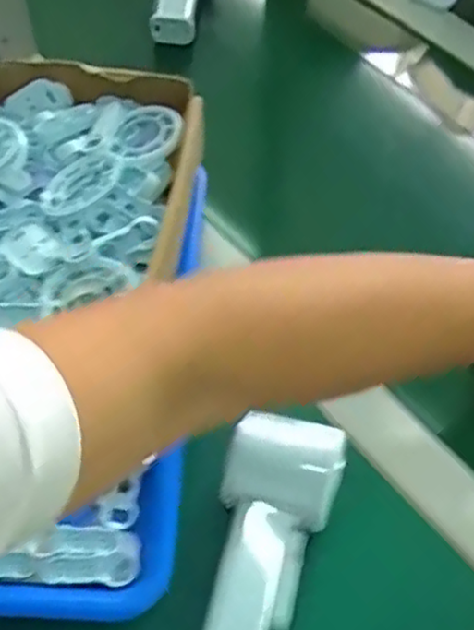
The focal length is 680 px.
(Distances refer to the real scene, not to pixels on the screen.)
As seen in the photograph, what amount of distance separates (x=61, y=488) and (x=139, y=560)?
0.19 m

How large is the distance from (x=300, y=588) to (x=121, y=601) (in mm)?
96

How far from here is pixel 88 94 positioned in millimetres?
489

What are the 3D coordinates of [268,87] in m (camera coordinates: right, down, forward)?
(0.043, -0.313, 0.946)

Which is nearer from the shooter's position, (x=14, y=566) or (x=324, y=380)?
(x=324, y=380)

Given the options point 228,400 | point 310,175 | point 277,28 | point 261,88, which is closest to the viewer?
point 228,400

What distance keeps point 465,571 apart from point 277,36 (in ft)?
2.30

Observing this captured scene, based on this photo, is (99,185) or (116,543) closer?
(116,543)

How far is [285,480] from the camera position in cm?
36.7

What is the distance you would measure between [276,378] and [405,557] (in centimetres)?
16.7

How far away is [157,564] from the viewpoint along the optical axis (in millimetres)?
366

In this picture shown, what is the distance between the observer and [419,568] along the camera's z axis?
371 millimetres

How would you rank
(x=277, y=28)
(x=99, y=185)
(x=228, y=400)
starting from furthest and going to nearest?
1. (x=277, y=28)
2. (x=99, y=185)
3. (x=228, y=400)

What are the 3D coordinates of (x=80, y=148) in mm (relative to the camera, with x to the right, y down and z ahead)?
(-104, -111, 458)

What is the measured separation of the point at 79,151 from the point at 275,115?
0.59m

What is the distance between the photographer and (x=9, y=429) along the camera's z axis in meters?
0.19

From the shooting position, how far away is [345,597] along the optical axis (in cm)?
36.7

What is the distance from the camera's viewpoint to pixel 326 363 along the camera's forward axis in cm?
27.7

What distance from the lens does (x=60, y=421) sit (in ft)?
0.67

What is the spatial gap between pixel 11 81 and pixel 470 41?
473mm

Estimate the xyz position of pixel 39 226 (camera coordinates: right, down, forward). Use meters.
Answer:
(-0.125, -0.056, 0.433)

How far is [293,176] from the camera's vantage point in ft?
3.58

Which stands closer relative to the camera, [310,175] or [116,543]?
[116,543]
